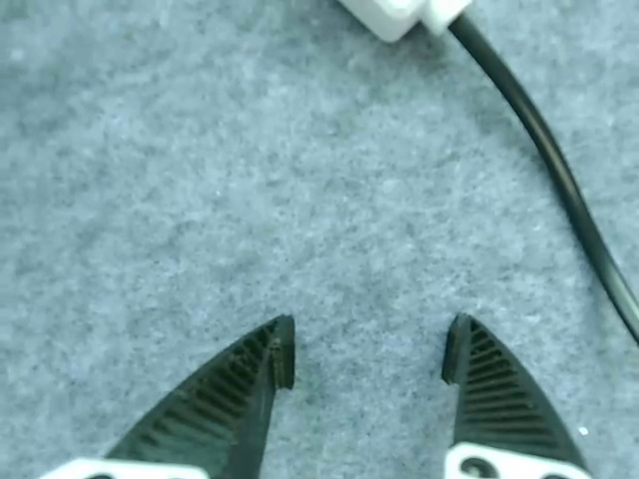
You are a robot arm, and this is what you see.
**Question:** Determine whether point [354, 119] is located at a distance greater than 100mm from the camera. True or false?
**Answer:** True

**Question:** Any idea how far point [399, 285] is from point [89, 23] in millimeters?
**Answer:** About 119mm

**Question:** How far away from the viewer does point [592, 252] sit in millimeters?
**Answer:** About 123mm

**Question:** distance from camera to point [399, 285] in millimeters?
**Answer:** About 129mm

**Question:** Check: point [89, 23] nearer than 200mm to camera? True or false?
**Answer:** True

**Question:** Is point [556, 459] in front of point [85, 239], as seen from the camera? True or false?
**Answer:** True

